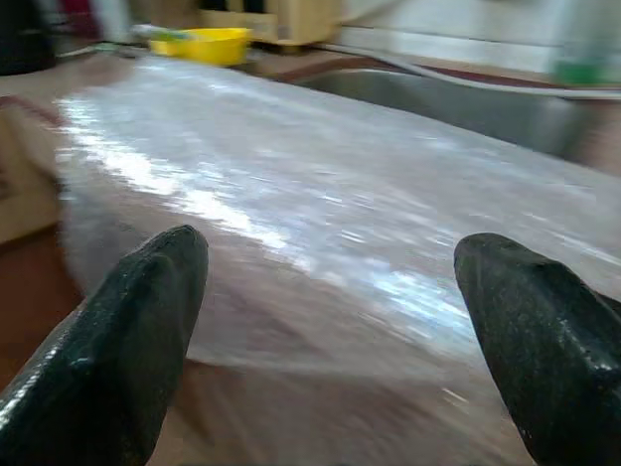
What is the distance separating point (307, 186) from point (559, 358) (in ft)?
0.626

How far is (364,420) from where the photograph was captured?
0.757ft

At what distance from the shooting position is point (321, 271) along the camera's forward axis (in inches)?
7.77

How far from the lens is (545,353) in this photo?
0.066m

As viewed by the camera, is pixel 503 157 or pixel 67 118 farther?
pixel 67 118

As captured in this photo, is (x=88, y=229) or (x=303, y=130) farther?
(x=88, y=229)

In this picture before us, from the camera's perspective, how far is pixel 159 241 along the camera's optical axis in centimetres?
8.5

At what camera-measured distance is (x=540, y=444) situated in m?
0.070

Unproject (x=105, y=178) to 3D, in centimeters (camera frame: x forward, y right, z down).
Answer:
(34.6, -17.8, -4.8)

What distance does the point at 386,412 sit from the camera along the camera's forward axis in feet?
0.677

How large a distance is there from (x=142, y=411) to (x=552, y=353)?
67mm

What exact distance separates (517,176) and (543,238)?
0.197 ft

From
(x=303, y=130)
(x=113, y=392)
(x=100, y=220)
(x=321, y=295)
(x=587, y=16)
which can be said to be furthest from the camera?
(x=587, y=16)

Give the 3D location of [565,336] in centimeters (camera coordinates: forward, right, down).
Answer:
(6.1, 3.9, 1.6)

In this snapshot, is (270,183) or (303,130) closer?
(270,183)

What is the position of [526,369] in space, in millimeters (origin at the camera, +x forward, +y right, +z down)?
(72, 39, 24)

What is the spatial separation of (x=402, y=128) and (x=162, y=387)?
0.882 feet

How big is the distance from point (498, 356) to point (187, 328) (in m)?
0.065

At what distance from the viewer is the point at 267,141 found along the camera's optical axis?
0.293m

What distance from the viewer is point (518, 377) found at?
7.5 centimetres

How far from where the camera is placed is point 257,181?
0.826 ft

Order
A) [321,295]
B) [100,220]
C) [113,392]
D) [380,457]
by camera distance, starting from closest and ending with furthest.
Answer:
[113,392], [321,295], [380,457], [100,220]
